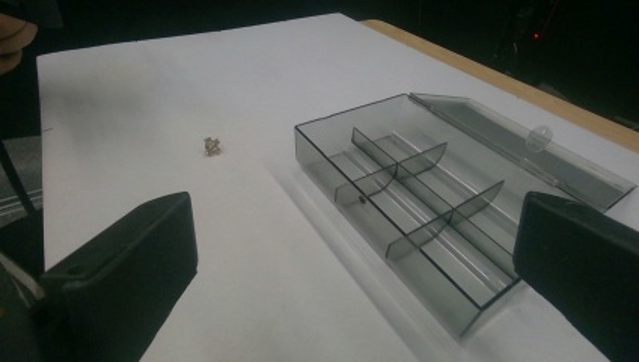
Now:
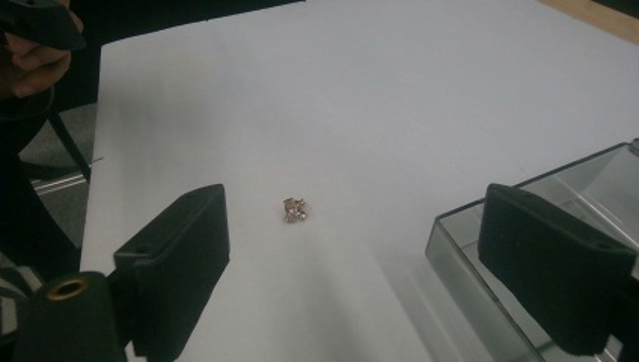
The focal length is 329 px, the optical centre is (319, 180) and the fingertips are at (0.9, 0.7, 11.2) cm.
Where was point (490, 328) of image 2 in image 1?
[333, 189]
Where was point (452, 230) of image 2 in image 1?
[307, 132]
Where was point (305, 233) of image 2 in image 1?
[219, 160]
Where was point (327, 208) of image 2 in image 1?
[235, 145]
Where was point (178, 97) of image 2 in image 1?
[115, 89]
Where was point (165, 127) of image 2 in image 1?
[106, 108]
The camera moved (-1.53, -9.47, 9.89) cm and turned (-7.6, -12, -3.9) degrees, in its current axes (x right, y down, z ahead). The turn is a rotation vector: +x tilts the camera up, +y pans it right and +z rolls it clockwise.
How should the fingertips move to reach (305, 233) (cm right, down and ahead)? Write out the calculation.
Same point in image 1: (219, 160)
Lens distortion: small
Without the rotation = (219, 160) rotated by (7.6, 12, 3.9) degrees = (293, 113)
Parallax in y = 113 - 233 = -120 px
Pixels from centre = 113 - 180 = -67 px
Depth = (focal length × move down - pixels from centre × move ahead) / parallax = (329 × (-9.47) - (-67) × 9.89) / (-120) = (-3115.63 - (-662.63)) / (-120) = -2453 / (-120) = 20.4 cm
Right of the camera = (x - centre x) × depth / focal length = (305 - 319) × 20.4 / 329 = -0.9 cm
Down from the camera = (y - centre y) × depth / focal length = (233 - 180) × 20.4 / 329 = 3.3 cm
From the fingertips = (right, down, depth) - fingertips = (-0.9, 3.3, 20.4) - (0.9, 0.7, 11.2) = (-1.8, 2.6, 9.2) cm
Between the fingers? no
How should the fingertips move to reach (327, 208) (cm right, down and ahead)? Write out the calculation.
Same point in image 1: (235, 145)
Lens distortion: small
Without the rotation = (235, 145) rotated by (7.6, 12, 3.9) degrees = (309, 98)
Parallax in y = 98 - 208 = -110 px
Pixels from centre = 98 - 180 = -82 px
Depth = (focal length × move down - pixels from centre × move ahead) / parallax = (329 × (-9.47) - (-82) × 9.89) / (-110) = (-3115.63 - (-810.98)) / (-110) = -2304.65 / (-110) = 21.0 cm
Right of the camera = (x - centre x) × depth / focal length = (327 - 319) × 21.0 / 329 = 0.5 cm
Down from the camera = (y - centre y) × depth / focal length = (208 - 180) × 21.0 / 329 = 1.8 cm
From the fingertips = (right, down, depth) - fingertips = (0.5, 1.8, 21.0) - (0.9, 0.7, 11.2) = (-0.4, 1.1, 9.8) cm
Between the fingers? no
